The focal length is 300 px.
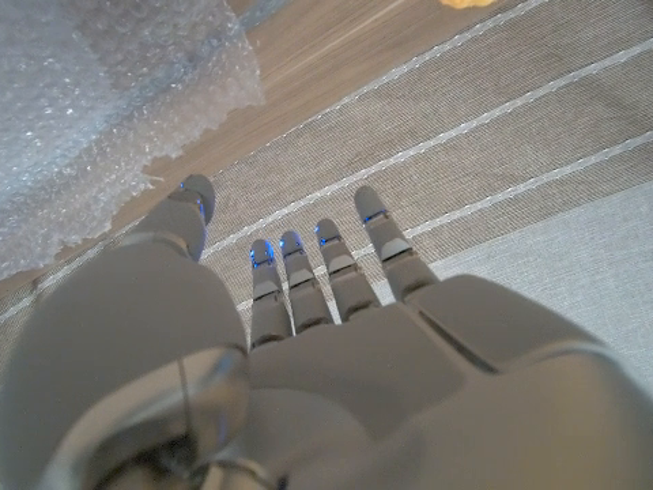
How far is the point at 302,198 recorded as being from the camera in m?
0.500

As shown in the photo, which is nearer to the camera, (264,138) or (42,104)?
(42,104)

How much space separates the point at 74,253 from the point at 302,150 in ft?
1.450

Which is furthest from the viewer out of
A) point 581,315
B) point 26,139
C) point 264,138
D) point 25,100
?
point 581,315

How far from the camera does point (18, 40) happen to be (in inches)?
4.95

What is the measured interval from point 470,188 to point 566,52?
19.8 centimetres

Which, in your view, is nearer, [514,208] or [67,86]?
[67,86]

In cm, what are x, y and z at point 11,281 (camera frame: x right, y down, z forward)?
(-53.2, 5.5, 43.6)

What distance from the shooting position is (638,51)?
0.475 m

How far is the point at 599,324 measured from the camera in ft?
1.716

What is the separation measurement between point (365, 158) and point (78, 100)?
15.18 inches

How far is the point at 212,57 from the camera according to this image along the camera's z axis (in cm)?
21.0

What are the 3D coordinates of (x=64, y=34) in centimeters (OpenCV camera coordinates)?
(-13.2, -9.7, 13.7)

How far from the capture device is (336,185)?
1.634ft

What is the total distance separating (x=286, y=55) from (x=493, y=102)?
1.133ft

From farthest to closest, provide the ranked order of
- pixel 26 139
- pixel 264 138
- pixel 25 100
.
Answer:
pixel 264 138
pixel 26 139
pixel 25 100

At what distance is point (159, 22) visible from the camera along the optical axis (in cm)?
16.5

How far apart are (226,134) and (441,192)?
331 millimetres

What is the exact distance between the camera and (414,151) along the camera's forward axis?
49.1cm

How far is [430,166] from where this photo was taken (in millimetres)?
494

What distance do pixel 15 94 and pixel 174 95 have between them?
0.320 feet

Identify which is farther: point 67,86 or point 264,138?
point 264,138

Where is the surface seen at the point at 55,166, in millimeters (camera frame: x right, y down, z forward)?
(-227, -61, 224)
